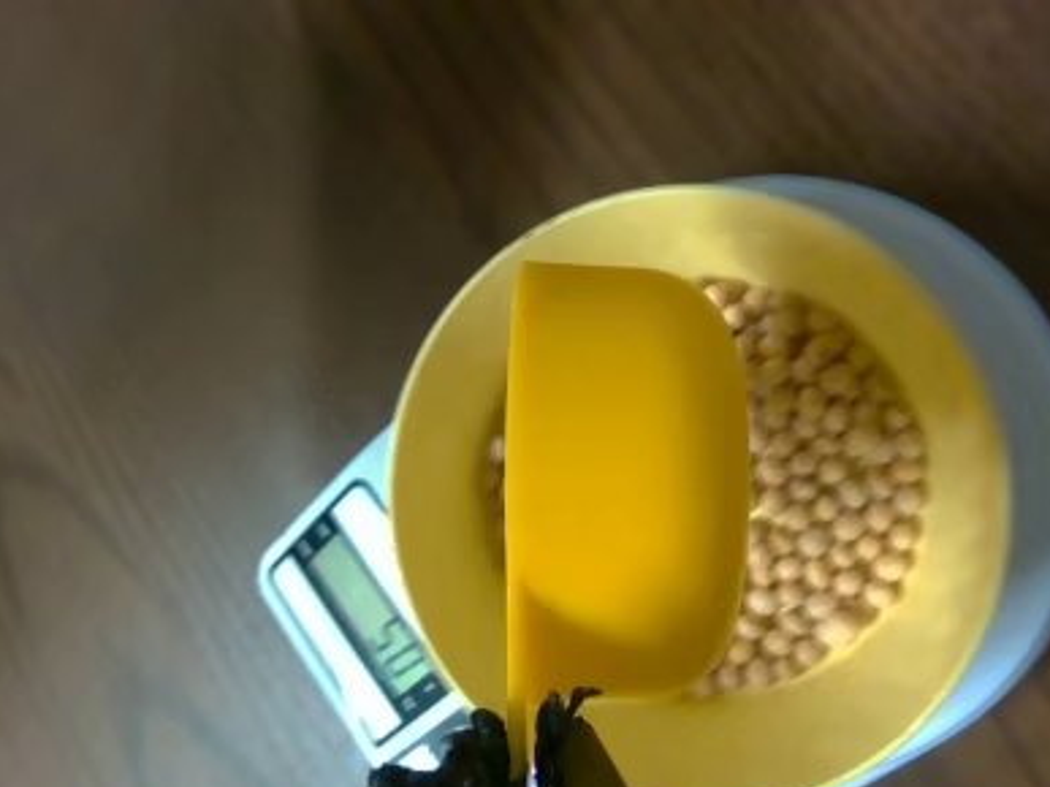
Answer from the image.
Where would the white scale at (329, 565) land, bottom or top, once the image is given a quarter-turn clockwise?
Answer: Top.
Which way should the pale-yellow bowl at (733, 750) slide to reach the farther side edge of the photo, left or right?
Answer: Left.
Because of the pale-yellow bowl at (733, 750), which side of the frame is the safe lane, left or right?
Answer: Left.
